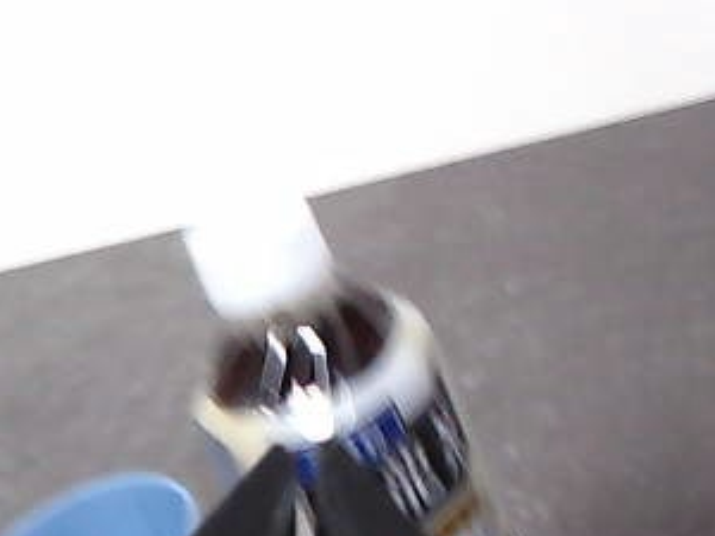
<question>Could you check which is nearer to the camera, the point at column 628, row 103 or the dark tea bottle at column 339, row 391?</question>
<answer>That's the dark tea bottle at column 339, row 391.</answer>
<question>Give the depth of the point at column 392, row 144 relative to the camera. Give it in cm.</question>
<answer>That's 78.4 centimetres.</answer>
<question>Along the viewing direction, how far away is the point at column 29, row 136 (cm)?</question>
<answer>Close to 83.1 centimetres.</answer>
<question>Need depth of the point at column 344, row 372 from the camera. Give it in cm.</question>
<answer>About 24.6 centimetres.</answer>
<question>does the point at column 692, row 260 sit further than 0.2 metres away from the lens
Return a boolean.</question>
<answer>True</answer>
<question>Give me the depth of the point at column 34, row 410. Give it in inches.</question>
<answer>That's 26.1 inches.</answer>
